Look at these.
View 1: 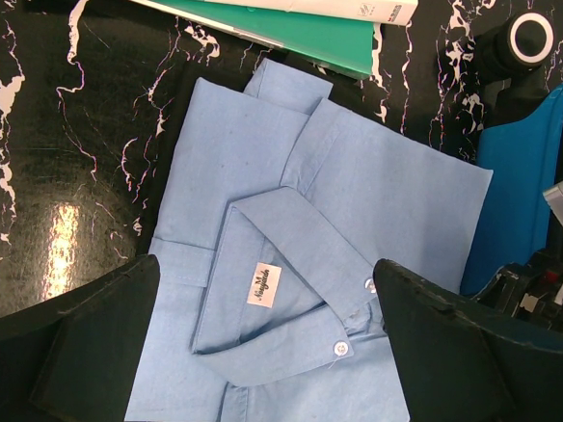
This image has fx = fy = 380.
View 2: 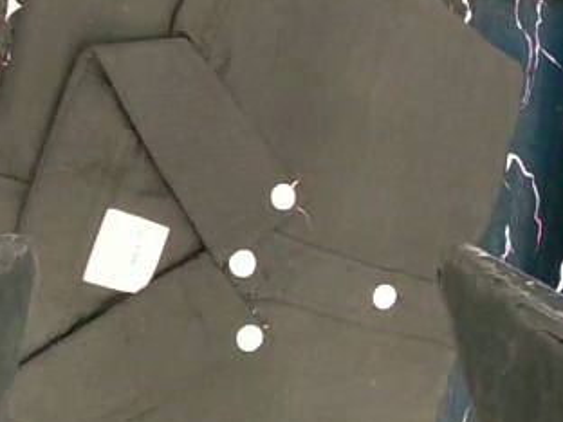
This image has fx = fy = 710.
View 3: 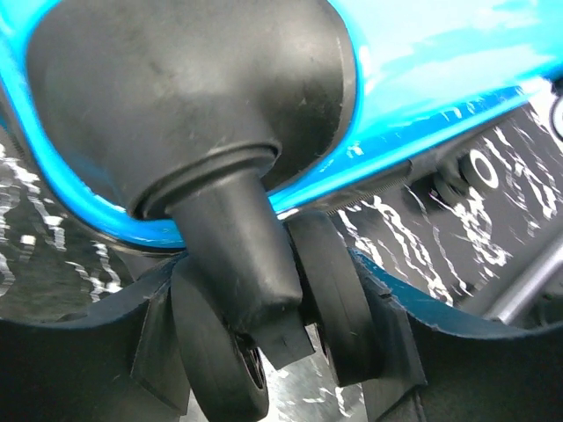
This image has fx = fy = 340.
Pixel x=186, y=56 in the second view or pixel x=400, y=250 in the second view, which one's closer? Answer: Of pixel x=400, y=250 in the second view and pixel x=186, y=56 in the second view, nearest the camera position is pixel x=186, y=56 in the second view.
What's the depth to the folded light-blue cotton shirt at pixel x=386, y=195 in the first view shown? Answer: The distance from the camera to the folded light-blue cotton shirt at pixel x=386, y=195 in the first view shown is 0.328 m.
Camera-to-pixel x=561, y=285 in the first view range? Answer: From where the picture was taken, pixel x=561, y=285 in the first view is about 0.223 m away.
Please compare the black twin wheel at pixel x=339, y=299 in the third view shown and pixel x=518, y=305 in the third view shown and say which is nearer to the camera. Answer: Of the black twin wheel at pixel x=339, y=299 in the third view shown and pixel x=518, y=305 in the third view shown, the shallower in depth is the black twin wheel at pixel x=339, y=299 in the third view shown.
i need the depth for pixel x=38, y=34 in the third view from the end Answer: The depth of pixel x=38, y=34 in the third view from the end is 0.257 m.
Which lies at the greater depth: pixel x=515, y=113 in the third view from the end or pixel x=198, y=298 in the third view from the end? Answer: Comparing pixel x=198, y=298 in the third view from the end and pixel x=515, y=113 in the third view from the end, the more distant object is pixel x=515, y=113 in the third view from the end.
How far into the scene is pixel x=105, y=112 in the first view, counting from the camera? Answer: The distance between the camera and pixel x=105, y=112 in the first view comes out to 0.274 m.
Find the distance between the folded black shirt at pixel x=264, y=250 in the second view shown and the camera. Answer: By my estimate, the folded black shirt at pixel x=264, y=250 in the second view shown is 0.315 m from the camera.
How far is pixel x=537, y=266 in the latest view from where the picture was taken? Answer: In camera coordinates, pixel x=537, y=266 in the latest view has a depth of 0.447 m.
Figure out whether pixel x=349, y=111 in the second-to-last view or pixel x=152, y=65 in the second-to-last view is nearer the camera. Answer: Of the two, pixel x=152, y=65 in the second-to-last view and pixel x=349, y=111 in the second-to-last view, the one nearest the camera is pixel x=152, y=65 in the second-to-last view.
